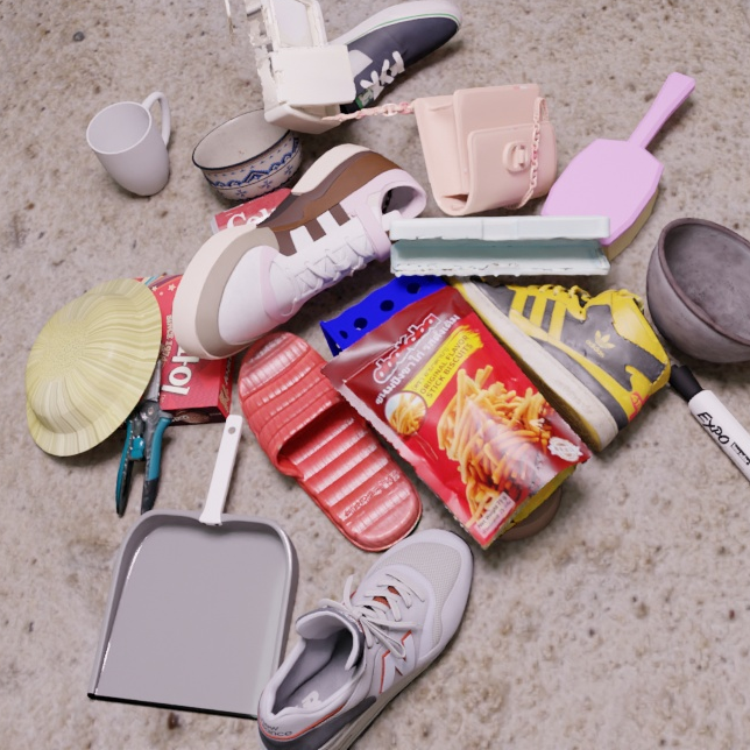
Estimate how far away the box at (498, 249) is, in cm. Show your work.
Edges: (391, 245), (603, 245)
Real span parallel to the image plane ~ 19.2 cm
Span in the image = 603 - 391 = 212 px
Focal length ~ 1070 px
Depth = focal length * real span / span in the image = 1070 * 19.2 / 212 = 96.9 cm
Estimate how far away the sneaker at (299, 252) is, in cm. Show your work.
Edges: (175, 338), (405, 170)
Real span parallel to the image plane ~ 26.9 cm
Span in the image = sqrt((405 - 175)**2 + (338 - 170)**2) = 285 px
Depth = focal length * real span / span in the image = 1070 * 26.9 / 285 = 101.0 cm
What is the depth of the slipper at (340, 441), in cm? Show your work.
Edges: (252, 344), (396, 543)
Real span parallel to the image plane ~ 22.2 cm
Span in the image = sqrt((396 - 252)**2 + (543 - 344)**2) = 246 px
Depth = focal length * real span / span in the image = 1070 * 22.2 / 246 = 96.6 cm
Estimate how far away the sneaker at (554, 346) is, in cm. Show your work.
Edges: (454, 278), (601, 449)
Real span parallel to the image plane ~ 20.4 cm
Span in the image = sqrt((601 - 454)**2 + (449 - 278)**2) = 225 px
Depth = focal length * real span / span in the image = 1070 * 20.4 / 225 = 97.0 cm
